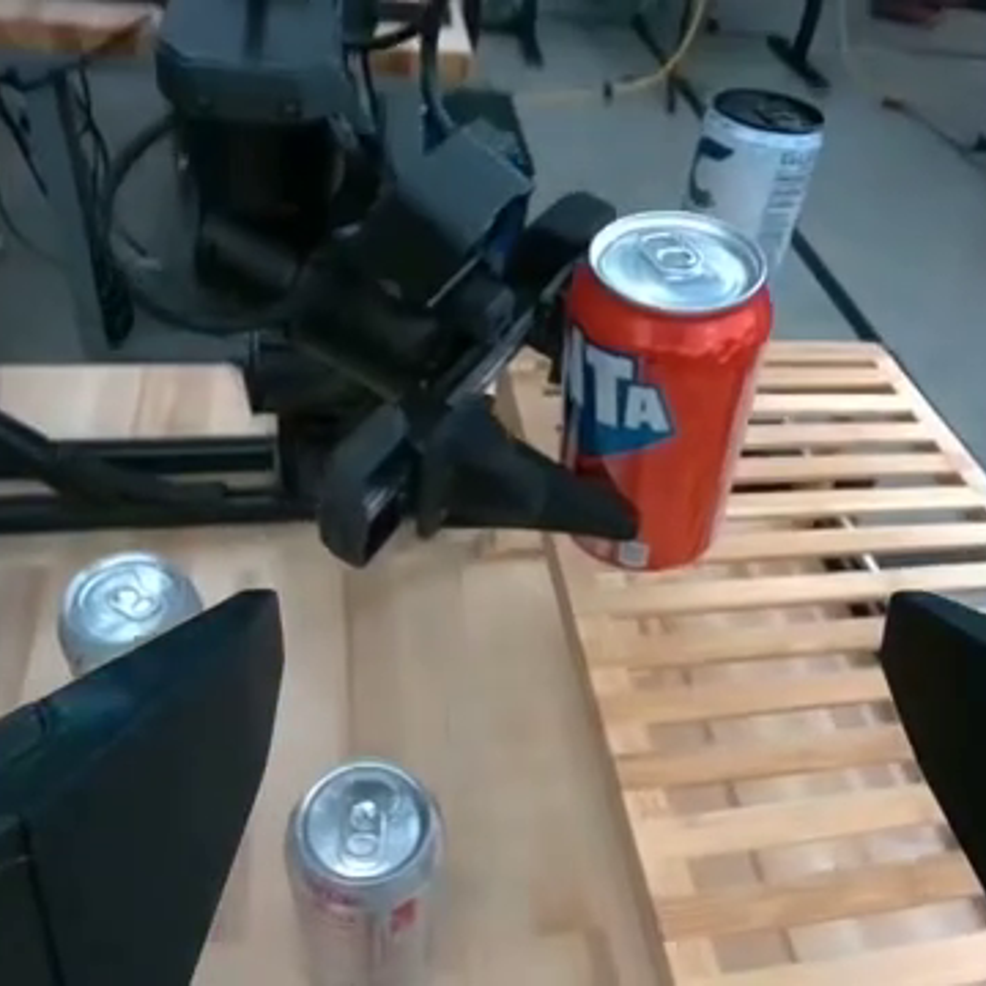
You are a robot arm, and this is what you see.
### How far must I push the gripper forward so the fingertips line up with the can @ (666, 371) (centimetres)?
17.2 centimetres forward.

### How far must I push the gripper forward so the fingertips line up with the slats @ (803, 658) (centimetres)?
23.9 centimetres forward.

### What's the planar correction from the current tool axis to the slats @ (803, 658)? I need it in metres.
Move the gripper 0.109 metres to the right and 0.149 metres down.

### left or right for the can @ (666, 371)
From what I can see, right.

